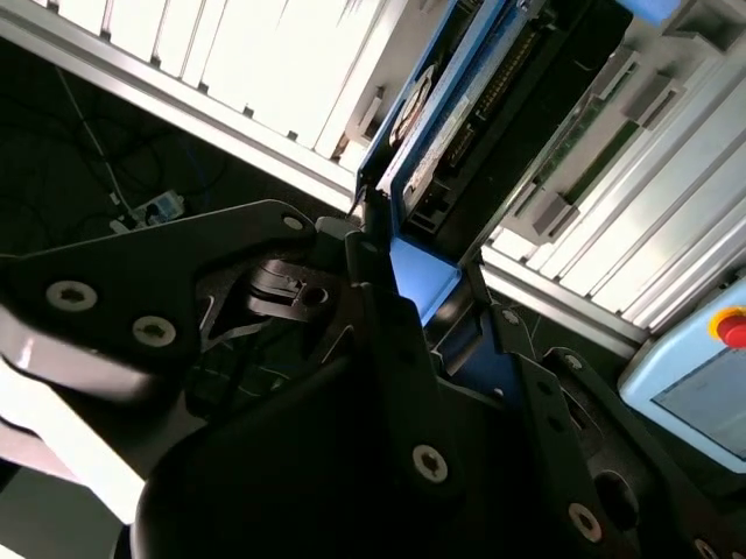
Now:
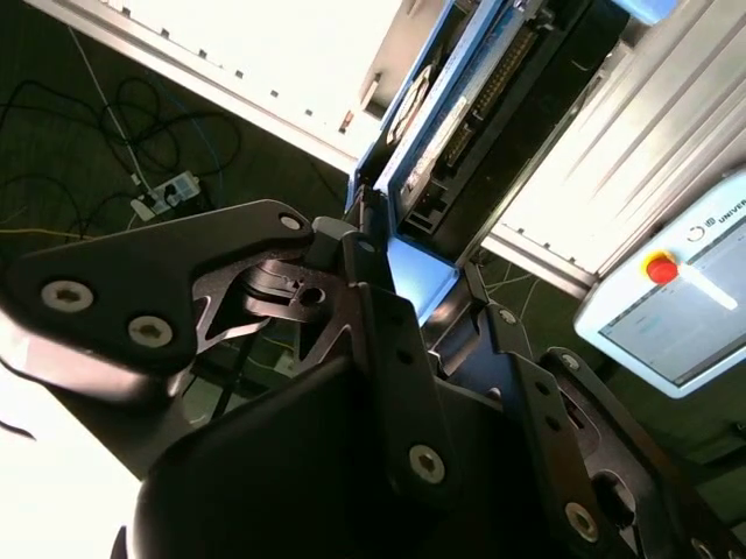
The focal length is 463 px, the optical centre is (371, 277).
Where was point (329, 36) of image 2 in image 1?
[317, 39]
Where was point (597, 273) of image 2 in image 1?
[648, 327]
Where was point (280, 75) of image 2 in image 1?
[255, 89]
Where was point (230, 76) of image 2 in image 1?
[191, 90]
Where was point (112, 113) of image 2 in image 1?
[88, 128]
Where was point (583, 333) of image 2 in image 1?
[631, 401]
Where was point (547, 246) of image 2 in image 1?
[588, 297]
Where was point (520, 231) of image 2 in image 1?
[556, 279]
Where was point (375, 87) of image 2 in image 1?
[378, 105]
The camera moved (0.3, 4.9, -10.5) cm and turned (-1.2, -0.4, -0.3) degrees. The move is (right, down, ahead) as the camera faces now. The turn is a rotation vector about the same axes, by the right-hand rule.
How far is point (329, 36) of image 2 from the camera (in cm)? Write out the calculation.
Same point in image 1: (317, 39)
Lens distortion: small
Without the rotation = (317, 39) rotated by (1.2, 0.4, 0.3) degrees = (321, 27)
Parallax in y = 27 - 36 = -9 px, too small to triangulate
Depth: about 44.7 cm
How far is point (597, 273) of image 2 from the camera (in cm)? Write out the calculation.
Same point in image 1: (648, 327)
Lens distortion: small
Without the rotation = (648, 327) rotated by (1.2, 0.4, 0.3) degrees = (652, 319)
Parallax in x = 652 - 597 = 55 px
Pixels from centre = 652 - 371 = 281 px
Depth = (focal length * move right - pixels from centre * move ahead) / parallax = (463 * 0.3 - 281 * (-10.5)) / 55 = (138.9 - (-2950.5)) / 55 = 3089.4 / 55 = 56.2 cm
